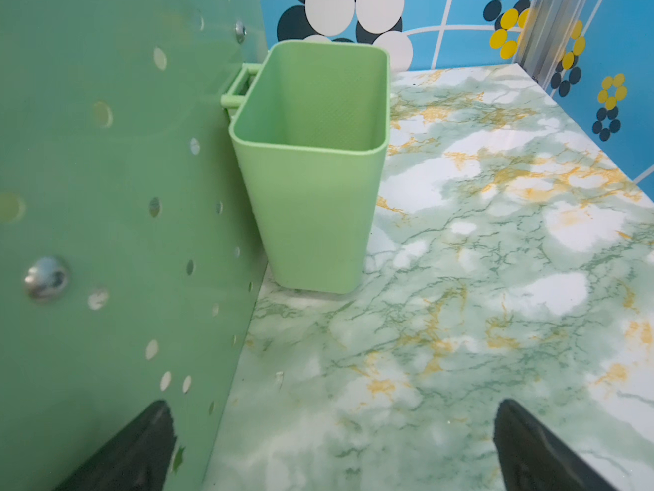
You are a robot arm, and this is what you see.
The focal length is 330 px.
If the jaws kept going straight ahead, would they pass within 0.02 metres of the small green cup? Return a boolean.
false
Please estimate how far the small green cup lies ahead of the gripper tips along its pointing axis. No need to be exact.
0.06 metres
